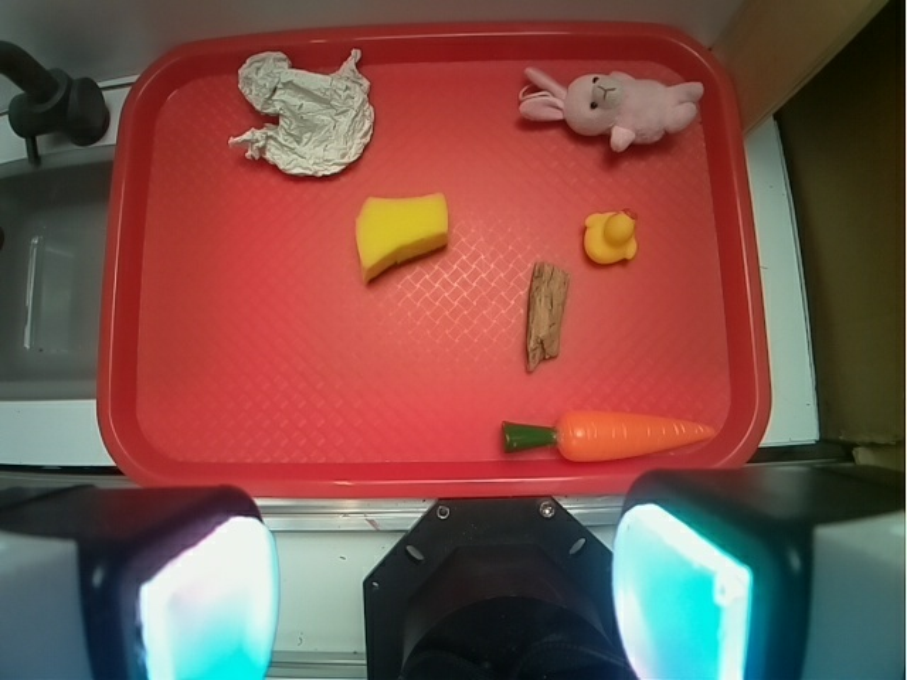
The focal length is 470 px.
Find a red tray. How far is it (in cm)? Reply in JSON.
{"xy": [425, 438], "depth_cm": 28.6}
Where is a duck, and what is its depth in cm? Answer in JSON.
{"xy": [608, 238], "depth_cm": 28.2}
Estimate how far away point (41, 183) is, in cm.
31.6
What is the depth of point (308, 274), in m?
0.301
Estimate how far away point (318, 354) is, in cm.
29.4
